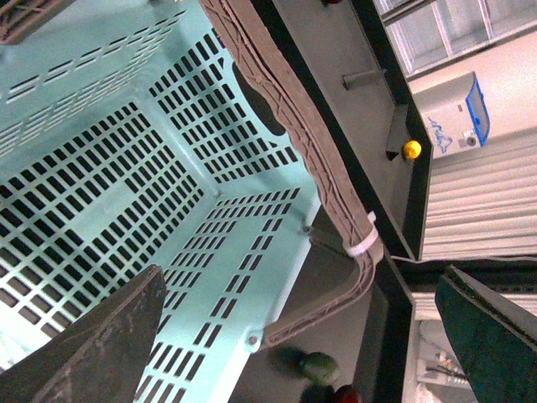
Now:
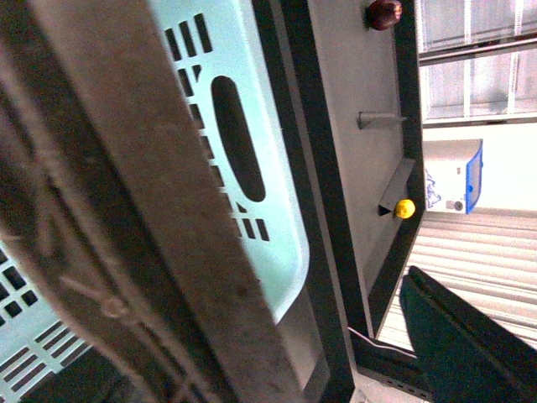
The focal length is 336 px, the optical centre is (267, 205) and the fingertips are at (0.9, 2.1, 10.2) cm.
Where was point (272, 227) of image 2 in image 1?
[296, 149]
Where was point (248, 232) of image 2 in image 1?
[282, 160]
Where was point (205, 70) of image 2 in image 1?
[226, 59]
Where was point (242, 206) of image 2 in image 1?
[273, 143]
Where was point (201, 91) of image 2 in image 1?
[227, 74]
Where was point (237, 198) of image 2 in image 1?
[269, 138]
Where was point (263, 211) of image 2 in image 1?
[288, 140]
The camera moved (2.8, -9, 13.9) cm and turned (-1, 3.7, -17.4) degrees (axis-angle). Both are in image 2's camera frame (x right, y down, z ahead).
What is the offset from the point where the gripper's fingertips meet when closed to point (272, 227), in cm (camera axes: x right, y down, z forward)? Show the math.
Same point in image 1: (296, 149)
Lens distortion: small
Without the rotation = (296, 149) rotated by (1, -3.7, 17.4) degrees = (291, 151)
Parallax in y = 151 - 227 = -76 px
Pixels from centre = 151 - 205 = -54 px
Depth = (focal length * move down - pixels from centre * move ahead) / parallax = (336 * (-9) - (-54) * 13.9) / (-76) = (-3024 - (-750.6)) / (-76) = -2273.4 / (-76) = 29.9 cm
Right of the camera = (x - centre x) * depth / focal length = (272 - 267) * 29.9 / 336 = 0.4 cm
Down from the camera = (y - centre y) * depth / focal length = (227 - 205) * 29.9 / 336 = 2.0 cm
Offset = (right, down, depth) - fingertips = (0.4, 2.0, 29.9) - (0.9, 2.1, 10.2) = (-0.5, -0.1, 19.7) cm
Is that point where the fingertips would close? no
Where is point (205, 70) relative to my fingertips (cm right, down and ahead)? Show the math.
Same point in image 1: (226, 59)
Lens distortion: small
Without the rotation = (226, 59) rotated by (1, -3.7, 17.4) degrees = (251, 42)
Parallax in x = 251 - 205 = 46 px
Pixels from centre = 251 - 267 = -16 px
Depth = (focal length * move right - pixels from centre * move ahead) / parallax = (336 * 2.8 - (-16) * 13.9) / 46 = (940.8 - (-222.4)) / 46 = 1163.2 / 46 = 25.3 cm
Right of the camera = (x - centre x) * depth / focal length = (205 - 267) * 25.3 / 336 = -4.7 cm
Down from the camera = (y - centre y) * depth / focal length = (70 - 205) * 25.3 / 336 = -10.2 cm
Offset = (right, down, depth) - fingertips = (-4.7, -10.2, 25.3) - (0.9, 2.1, 10.2) = (-5.6, -12.3, 15.1) cm
Is that point where the fingertips would close? no
